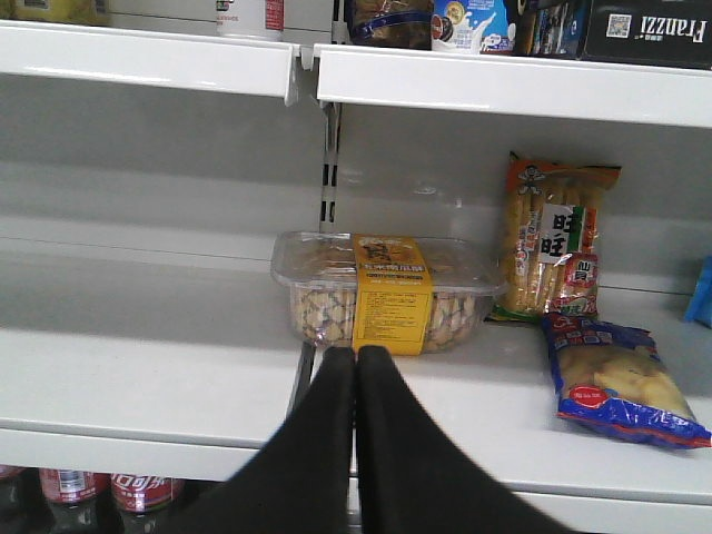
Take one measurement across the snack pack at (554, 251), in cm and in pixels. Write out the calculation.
Real span ≈ 17.7 cm
Opposite edges: (548, 312), (564, 165)
Span in pixels = √((564 − 548)² + (312 − 165)²) = 148 px
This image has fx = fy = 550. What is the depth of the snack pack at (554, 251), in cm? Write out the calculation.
Depth = focal length × real span / span in pixels = 550 × 17.7 / 148 = 65.8 cm
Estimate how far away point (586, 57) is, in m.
0.336
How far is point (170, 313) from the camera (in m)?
0.630
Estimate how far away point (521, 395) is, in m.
0.519
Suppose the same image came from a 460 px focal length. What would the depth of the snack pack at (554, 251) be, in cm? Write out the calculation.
Depth = focal length × real span / span in pixels = 460 × 17.7 / 148 = 55.0 cm
